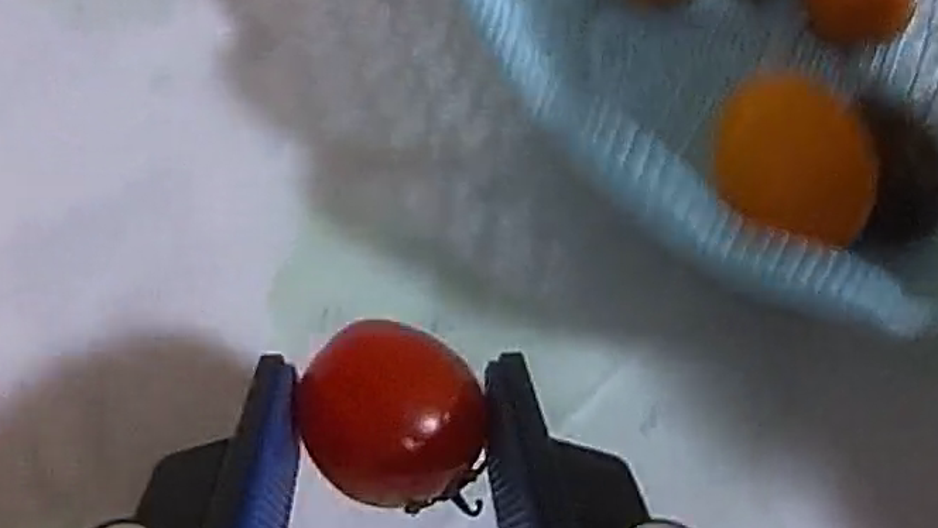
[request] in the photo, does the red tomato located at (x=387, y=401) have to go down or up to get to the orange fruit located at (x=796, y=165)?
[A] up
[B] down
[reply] [A] up
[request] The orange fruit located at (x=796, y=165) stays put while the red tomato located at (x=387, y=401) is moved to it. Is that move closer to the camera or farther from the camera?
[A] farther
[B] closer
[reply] [A] farther
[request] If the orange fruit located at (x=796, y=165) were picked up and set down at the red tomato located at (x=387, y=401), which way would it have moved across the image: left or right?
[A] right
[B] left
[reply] [B] left
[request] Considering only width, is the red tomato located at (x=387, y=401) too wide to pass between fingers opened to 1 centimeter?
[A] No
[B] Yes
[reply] [B] Yes
